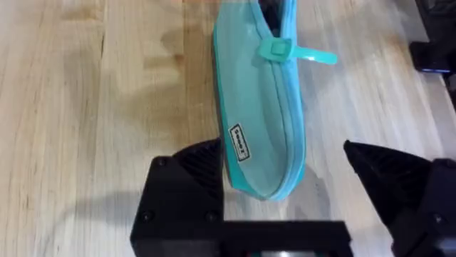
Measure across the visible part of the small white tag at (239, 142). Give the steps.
True size ≈ 3.3 cm
Endpoints: (234, 125), (245, 159)
Apparent size = √((245 − 234)² + (159 − 125)²) = 36 px
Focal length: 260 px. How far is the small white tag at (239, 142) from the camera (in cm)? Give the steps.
Depth = focal length × true size ÷ apparent size = 260 × 3.3 ÷ 36 = 23.8 cm
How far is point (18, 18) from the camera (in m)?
0.287
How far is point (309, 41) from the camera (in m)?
0.348
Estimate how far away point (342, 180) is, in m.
0.296
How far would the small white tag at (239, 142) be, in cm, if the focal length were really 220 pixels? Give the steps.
Depth = focal length × true size ÷ apparent size = 220 × 3.3 ÷ 36 = 20.2 cm
